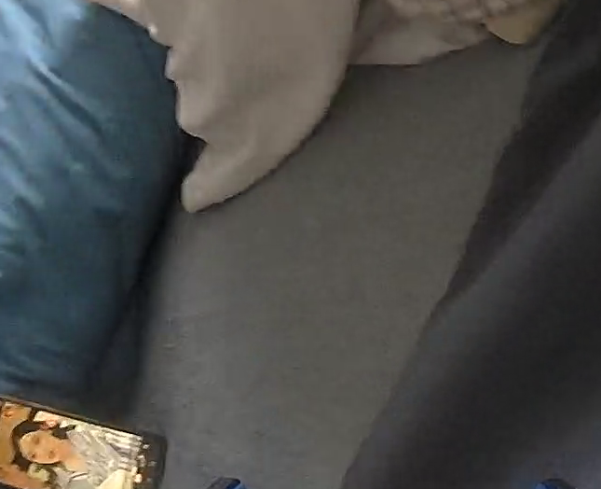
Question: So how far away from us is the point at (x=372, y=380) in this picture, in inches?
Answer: About 13 inches from the camera.

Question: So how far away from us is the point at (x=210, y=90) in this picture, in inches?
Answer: About 17 inches from the camera.

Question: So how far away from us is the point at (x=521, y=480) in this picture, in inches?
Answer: About 9 inches from the camera.

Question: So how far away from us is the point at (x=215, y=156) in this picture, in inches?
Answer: About 20 inches from the camera.

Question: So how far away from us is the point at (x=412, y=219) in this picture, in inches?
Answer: About 13 inches from the camera.

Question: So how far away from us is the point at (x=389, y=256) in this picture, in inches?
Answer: About 13 inches from the camera.

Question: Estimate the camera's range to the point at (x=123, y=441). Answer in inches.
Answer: The point at (x=123, y=441) sits about 22 inches away.

